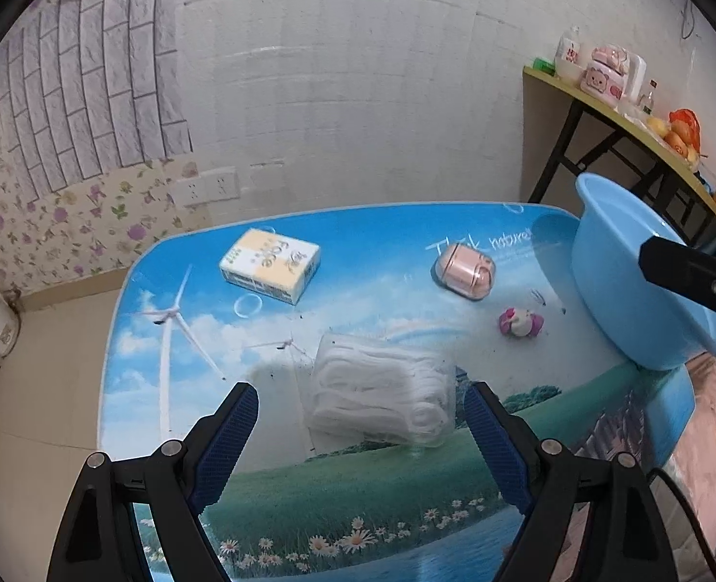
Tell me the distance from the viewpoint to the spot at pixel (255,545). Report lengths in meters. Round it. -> Looks like 0.10 m.
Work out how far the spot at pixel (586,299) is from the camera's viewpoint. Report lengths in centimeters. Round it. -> About 23 cm from the camera.
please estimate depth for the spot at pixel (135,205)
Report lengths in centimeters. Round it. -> Close to 66 cm.
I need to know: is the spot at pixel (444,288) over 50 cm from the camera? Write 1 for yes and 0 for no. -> 0
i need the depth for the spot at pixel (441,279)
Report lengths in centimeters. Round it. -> Approximately 22 cm.
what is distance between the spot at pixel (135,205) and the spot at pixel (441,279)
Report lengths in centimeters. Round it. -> My estimate is 87 cm.
